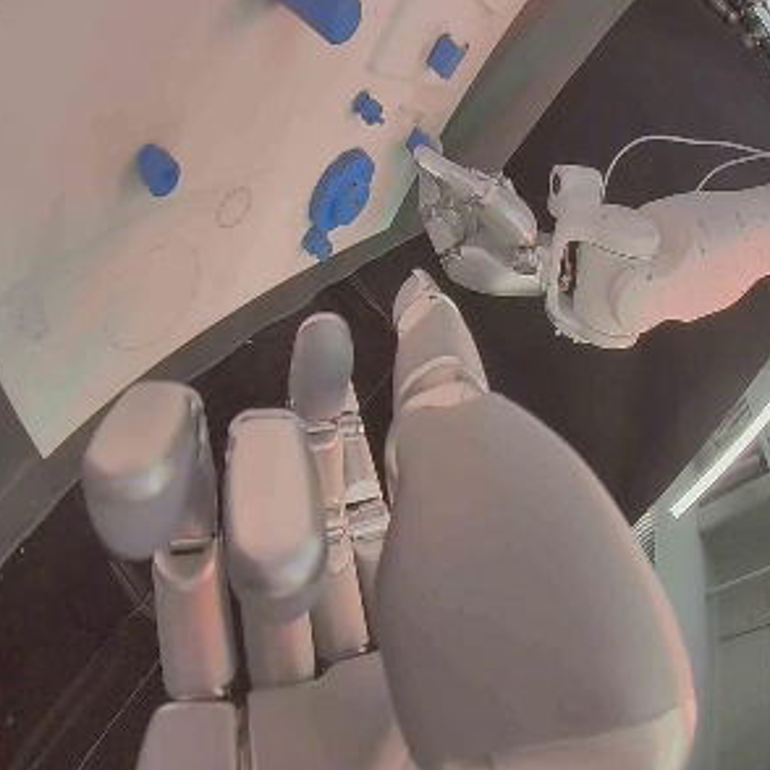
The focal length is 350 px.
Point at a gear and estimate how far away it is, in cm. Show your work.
Location: (339, 200)
Edge pixels: (305, 248), (367, 155)
Span in pixels = √((367 − 305)² + (248 − 155)²) = 112 px
Actual span ≈ 7.8 cm
Distance from the camera = focal length × actual span / span in pixels = 350 × 7.8 / 112 = 24.4 cm
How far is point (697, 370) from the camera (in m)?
0.997
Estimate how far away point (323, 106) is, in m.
0.170
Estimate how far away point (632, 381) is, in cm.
106.5
